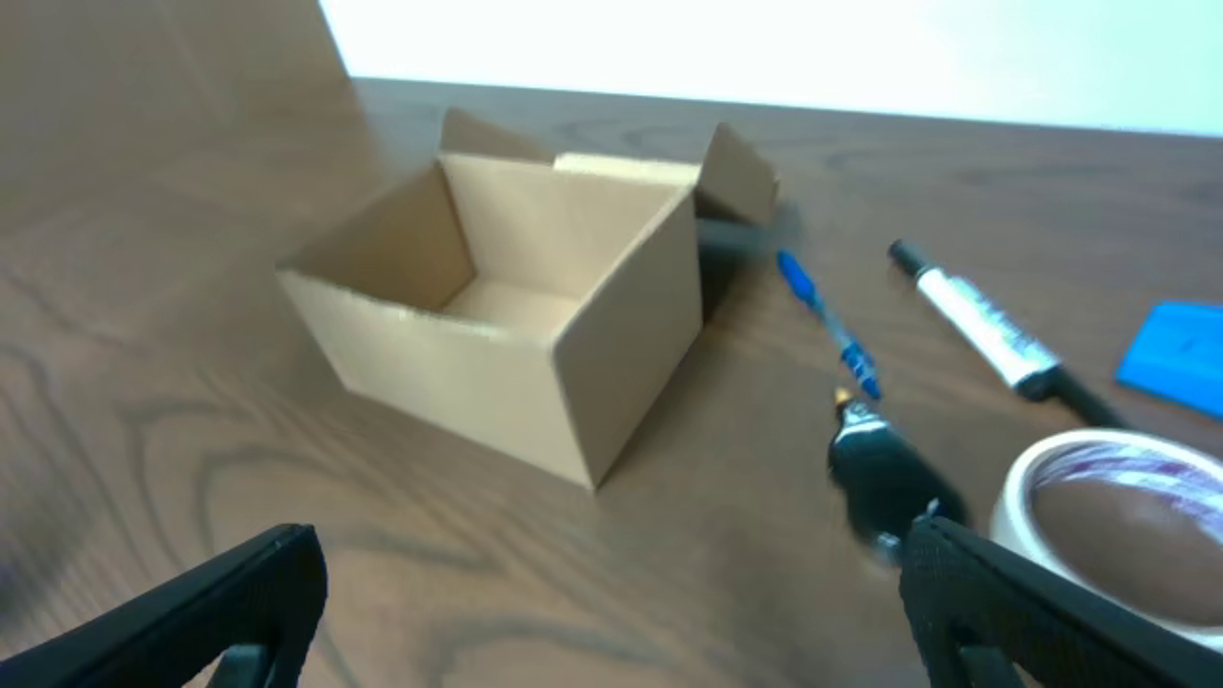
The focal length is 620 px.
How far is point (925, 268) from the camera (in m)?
0.376
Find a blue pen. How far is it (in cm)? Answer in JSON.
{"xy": [860, 364], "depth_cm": 33.3}
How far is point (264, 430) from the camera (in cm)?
38.6
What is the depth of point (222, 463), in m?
0.370
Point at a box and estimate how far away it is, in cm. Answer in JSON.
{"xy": [493, 297], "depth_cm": 45.3}
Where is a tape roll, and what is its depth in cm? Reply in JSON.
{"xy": [1132, 459], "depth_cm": 25.7}
